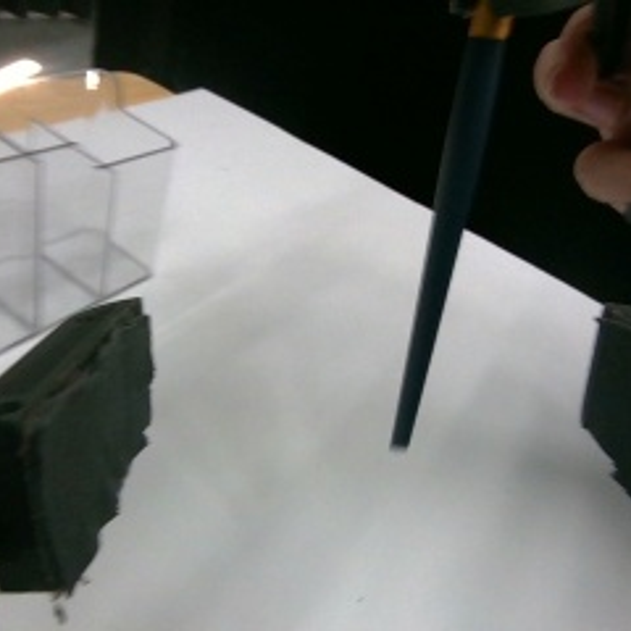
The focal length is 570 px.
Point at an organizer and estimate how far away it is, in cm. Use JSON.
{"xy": [11, 182], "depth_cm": 22.0}
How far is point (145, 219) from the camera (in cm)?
30.7
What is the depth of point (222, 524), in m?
0.238
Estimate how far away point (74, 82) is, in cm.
28.7
